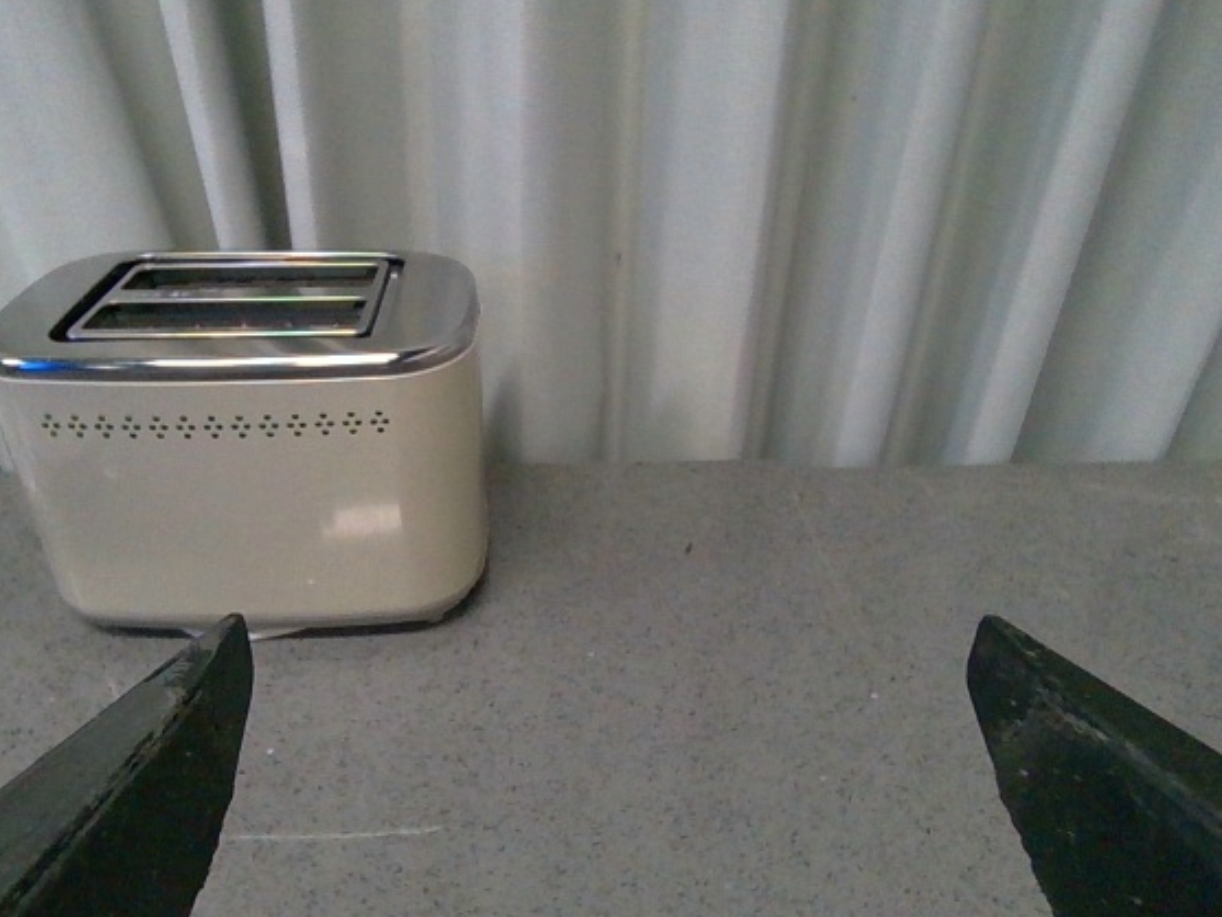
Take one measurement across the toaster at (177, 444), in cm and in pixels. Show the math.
Actual span ≈ 23.9 cm
Edges: (7, 444), (481, 444)
Apparent span = 481 − 7 = 474 px
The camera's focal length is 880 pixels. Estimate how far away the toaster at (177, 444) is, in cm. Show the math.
Depth = focal length × actual span / apparent span = 880 × 23.9 / 474 = 44.4 cm
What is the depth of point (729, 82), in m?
0.535
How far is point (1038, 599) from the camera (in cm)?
53.3
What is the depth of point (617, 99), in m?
0.590
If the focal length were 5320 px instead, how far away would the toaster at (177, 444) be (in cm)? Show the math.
Depth = focal length × actual span / apparent span = 5320 × 23.9 / 474 = 268.2 cm
